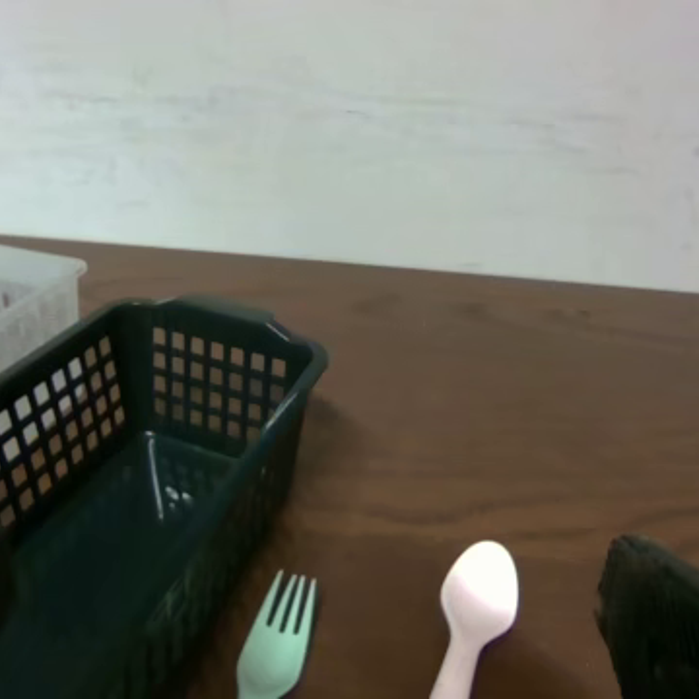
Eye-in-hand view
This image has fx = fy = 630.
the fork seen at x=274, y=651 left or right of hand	left
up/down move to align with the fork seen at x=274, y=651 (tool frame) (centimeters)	down: 15.5
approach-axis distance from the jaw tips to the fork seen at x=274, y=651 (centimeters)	11.5
